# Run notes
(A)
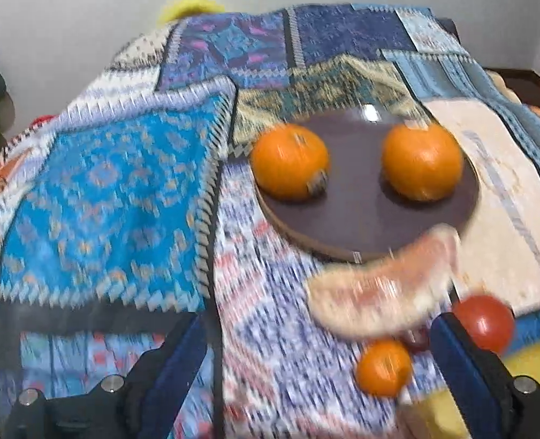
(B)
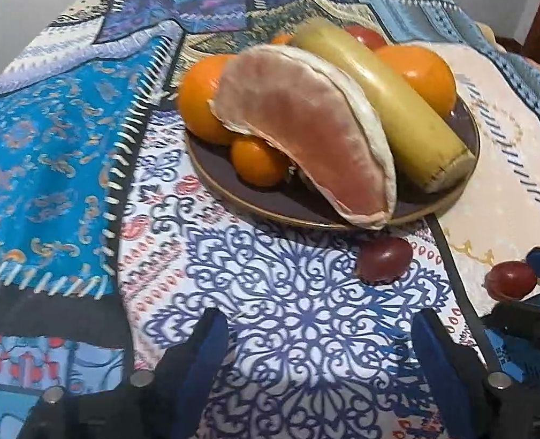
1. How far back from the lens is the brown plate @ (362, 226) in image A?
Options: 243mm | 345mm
243mm
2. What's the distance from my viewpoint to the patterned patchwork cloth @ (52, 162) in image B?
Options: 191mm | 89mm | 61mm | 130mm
191mm
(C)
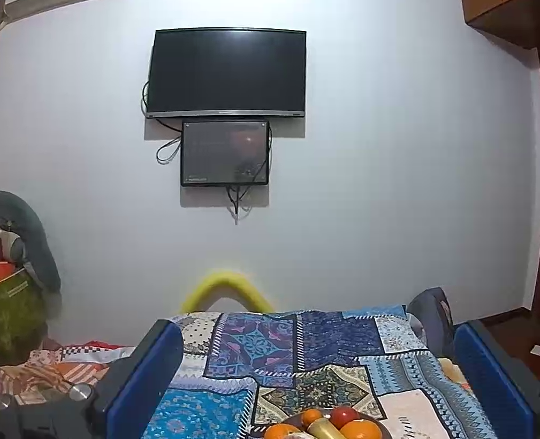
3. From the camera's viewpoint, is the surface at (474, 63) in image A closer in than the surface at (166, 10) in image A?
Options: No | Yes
Yes
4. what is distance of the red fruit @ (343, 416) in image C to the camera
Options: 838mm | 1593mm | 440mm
440mm
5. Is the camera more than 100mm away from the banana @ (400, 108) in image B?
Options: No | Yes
Yes
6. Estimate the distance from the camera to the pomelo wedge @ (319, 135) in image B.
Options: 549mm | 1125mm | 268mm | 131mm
131mm
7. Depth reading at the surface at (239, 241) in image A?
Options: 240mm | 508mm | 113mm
240mm
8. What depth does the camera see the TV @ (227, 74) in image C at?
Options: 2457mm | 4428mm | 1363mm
1363mm
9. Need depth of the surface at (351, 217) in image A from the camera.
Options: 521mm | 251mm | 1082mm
251mm
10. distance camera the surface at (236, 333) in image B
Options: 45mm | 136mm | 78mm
136mm
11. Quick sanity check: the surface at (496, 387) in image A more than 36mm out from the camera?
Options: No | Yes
Yes
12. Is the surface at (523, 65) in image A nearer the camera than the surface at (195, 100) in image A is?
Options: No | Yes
No
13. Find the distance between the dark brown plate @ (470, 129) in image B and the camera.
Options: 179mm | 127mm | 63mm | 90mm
179mm
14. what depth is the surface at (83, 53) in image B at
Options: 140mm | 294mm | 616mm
294mm
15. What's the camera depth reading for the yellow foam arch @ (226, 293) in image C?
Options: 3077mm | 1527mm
1527mm
